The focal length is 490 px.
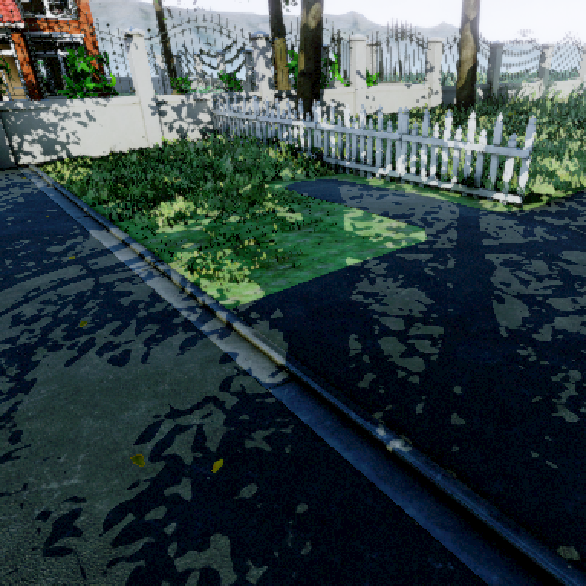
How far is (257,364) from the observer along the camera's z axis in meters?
3.56

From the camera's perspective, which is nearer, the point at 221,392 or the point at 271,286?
the point at 221,392

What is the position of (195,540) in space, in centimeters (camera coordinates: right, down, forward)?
(-44, 112, 214)

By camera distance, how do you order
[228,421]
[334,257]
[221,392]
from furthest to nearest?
[334,257] → [221,392] → [228,421]

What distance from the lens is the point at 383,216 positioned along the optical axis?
6.50 m

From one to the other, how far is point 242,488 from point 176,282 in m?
2.96

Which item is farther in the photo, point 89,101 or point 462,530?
point 89,101

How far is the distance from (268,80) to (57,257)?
33.3ft

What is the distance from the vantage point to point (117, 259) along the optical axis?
19.3 feet

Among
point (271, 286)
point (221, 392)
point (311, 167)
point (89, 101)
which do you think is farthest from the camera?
point (89, 101)

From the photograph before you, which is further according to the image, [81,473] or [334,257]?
[334,257]

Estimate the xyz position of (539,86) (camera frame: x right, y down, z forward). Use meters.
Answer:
(10.37, -8.55, 20.60)

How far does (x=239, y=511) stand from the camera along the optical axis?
7.47ft

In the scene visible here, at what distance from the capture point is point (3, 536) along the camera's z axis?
89.9 inches

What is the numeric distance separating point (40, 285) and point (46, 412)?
2.37m

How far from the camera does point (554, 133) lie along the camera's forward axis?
33.9 feet

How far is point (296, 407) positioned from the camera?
3.04m

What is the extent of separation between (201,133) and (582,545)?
13.6 m

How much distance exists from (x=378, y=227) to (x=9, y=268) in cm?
412

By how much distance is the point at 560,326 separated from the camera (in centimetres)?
352

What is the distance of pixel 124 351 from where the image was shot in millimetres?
3839

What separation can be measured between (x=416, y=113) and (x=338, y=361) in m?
13.6

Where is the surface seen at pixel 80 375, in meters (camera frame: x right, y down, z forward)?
(-1.45, 0.59, 3.55)
